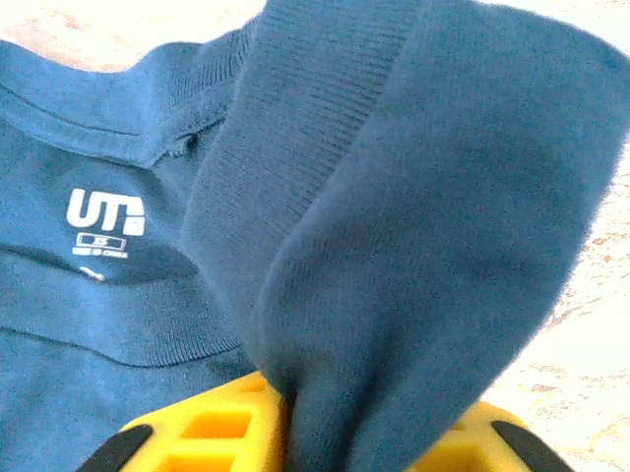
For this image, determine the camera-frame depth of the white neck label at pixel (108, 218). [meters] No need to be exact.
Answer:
0.15 m
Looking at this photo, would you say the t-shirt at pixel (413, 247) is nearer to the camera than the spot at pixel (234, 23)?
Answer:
Yep
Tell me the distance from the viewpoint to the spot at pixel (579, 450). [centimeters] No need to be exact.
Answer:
15 cm
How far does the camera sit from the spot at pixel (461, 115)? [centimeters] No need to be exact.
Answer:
6 cm
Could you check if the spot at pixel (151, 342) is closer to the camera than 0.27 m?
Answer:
Yep
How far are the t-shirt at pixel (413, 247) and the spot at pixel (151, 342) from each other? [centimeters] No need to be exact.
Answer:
12 cm
